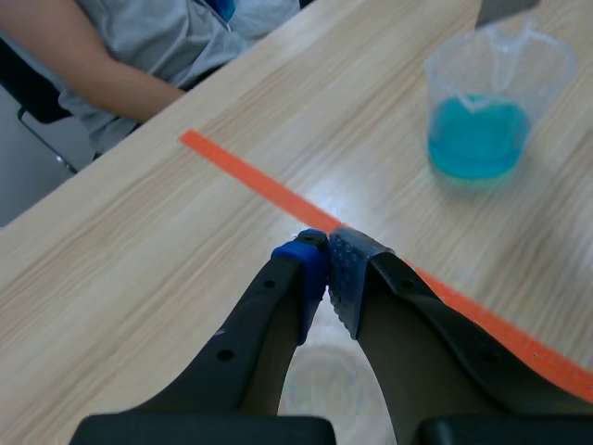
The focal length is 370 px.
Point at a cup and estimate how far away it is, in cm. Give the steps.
Location: (495, 78)
Endpoints: (428, 57), (535, 126)
Size in the image = sqrt((535 - 428)^2 + (126 - 57)^2) = 127 px
Physical size ≈ 9.4 cm
Depth = focal length * physical size / size in the image = 370 * 9.4 / 127 = 27.4 cm
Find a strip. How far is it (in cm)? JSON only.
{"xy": [542, 359], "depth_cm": 22.1}
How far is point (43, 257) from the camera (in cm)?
34.3
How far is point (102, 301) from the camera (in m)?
0.302
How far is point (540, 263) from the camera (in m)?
0.255
